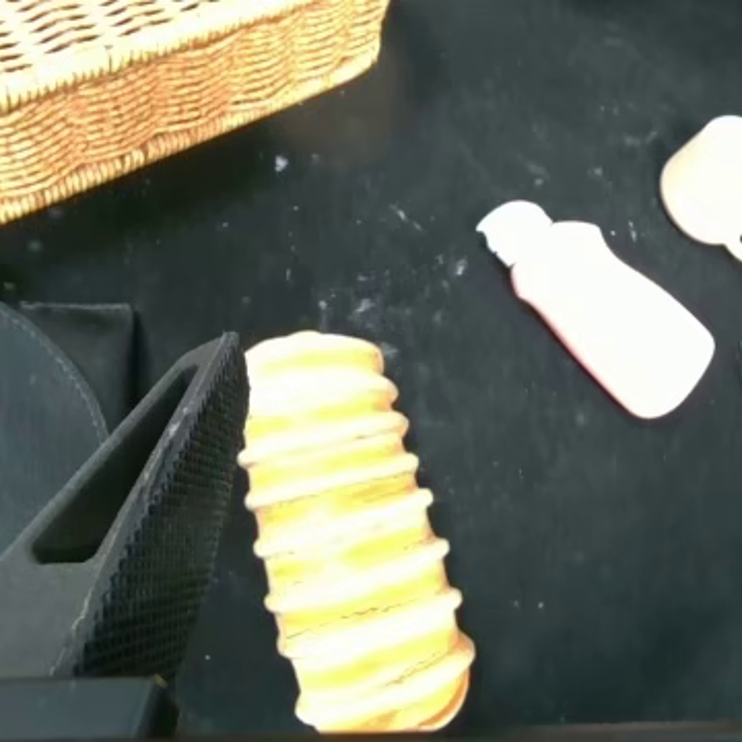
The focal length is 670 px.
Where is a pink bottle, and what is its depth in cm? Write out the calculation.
Location: (637, 339)
Opposite edges: (503, 206), (690, 393)
Apparent size = √((690 - 503)² + (393 - 206)²) = 264 px
Physical size ≈ 11.6 cm
Depth = focal length · physical size / apparent size = 670 · 11.6 / 264 = 29.4 cm
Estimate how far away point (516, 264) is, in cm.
29.3
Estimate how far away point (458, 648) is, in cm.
22.6
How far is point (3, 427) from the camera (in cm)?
20.0
